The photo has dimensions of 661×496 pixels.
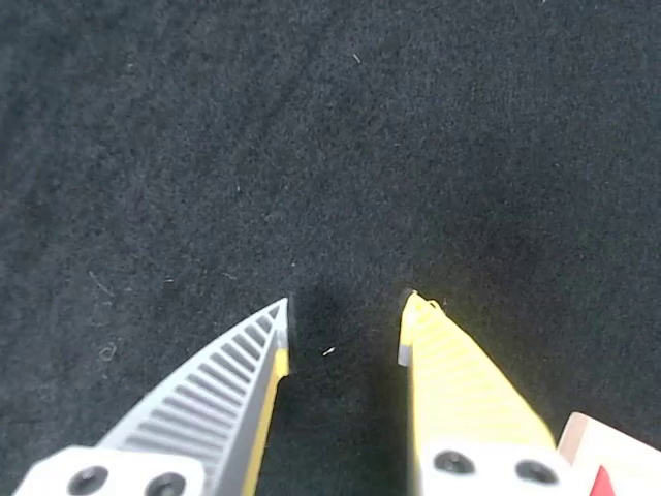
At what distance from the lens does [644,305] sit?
0.169 metres

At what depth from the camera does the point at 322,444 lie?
0.469 ft

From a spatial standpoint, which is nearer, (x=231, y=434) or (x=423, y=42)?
(x=231, y=434)

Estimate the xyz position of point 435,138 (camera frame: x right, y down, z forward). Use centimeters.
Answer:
(3.8, -3.4, 15.7)

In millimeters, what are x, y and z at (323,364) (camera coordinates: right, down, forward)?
(1, 38, 145)

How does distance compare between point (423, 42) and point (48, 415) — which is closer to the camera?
point (48, 415)

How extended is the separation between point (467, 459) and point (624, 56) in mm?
168

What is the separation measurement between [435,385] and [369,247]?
0.200 feet

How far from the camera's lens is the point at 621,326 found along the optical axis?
166mm

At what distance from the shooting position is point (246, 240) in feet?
0.467

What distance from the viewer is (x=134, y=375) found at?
13.4cm

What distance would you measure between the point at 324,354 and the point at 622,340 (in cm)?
10.7

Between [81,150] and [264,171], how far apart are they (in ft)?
0.172

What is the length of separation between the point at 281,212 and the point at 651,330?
0.456ft

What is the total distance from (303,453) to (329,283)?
0.168ft

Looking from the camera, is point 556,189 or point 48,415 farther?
point 556,189

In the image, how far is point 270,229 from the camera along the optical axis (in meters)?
0.144

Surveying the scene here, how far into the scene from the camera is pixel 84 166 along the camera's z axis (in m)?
0.135

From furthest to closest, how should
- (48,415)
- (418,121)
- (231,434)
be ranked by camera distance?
(418,121)
(48,415)
(231,434)

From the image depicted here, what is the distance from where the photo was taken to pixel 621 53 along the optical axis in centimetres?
17.4

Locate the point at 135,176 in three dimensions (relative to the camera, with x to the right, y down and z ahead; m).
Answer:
(-0.054, -0.019, 0.137)

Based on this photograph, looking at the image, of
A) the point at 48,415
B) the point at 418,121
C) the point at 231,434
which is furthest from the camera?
the point at 418,121

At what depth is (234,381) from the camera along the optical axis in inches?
3.73
